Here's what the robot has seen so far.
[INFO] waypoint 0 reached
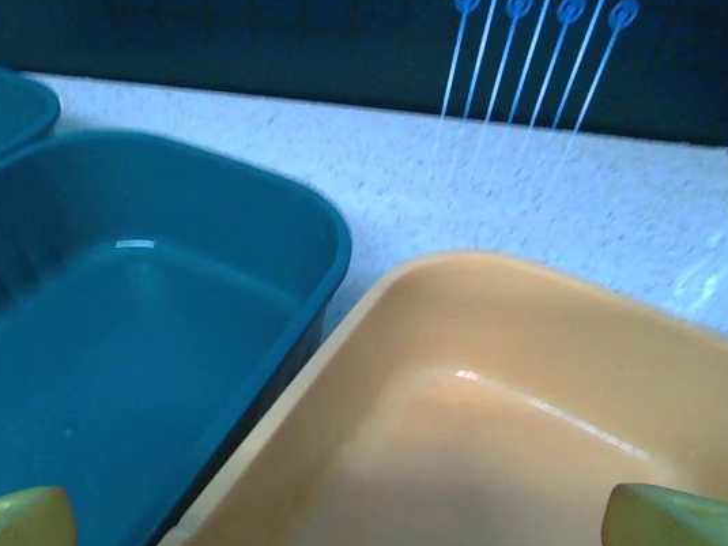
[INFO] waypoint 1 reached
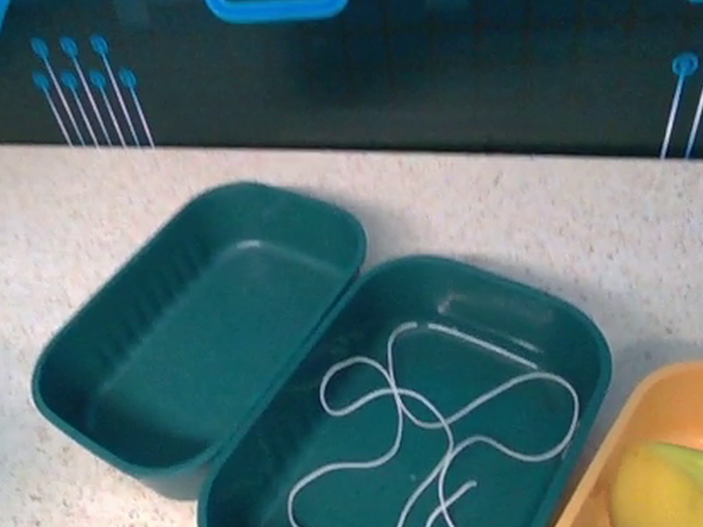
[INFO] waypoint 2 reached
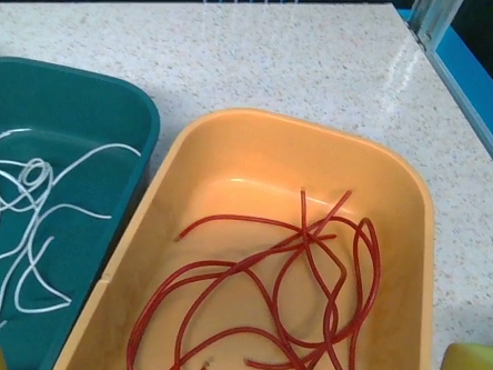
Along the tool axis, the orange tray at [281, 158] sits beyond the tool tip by 23 centimeters.
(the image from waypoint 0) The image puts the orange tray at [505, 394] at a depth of 23 centimeters.
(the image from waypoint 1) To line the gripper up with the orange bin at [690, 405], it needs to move 24 centimeters to the right.
